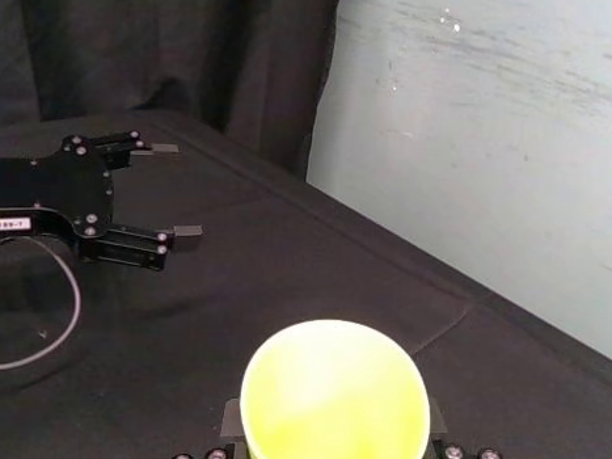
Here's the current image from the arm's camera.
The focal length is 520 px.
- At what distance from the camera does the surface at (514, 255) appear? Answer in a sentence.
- The estimated depth of the surface at (514, 255) from the camera is 761 mm.
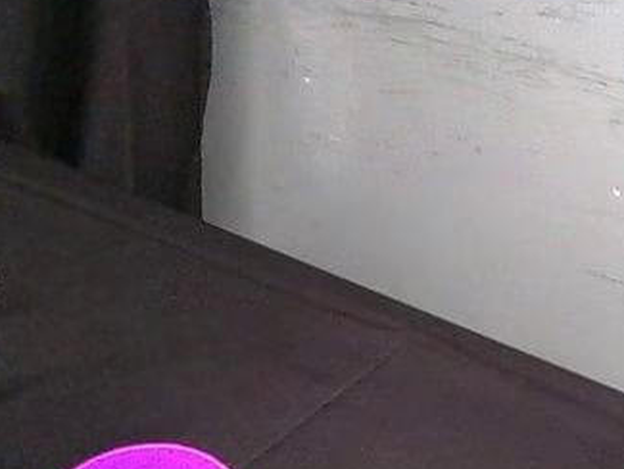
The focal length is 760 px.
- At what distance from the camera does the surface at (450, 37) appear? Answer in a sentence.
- The estimated depth of the surface at (450, 37) from the camera is 789 mm.
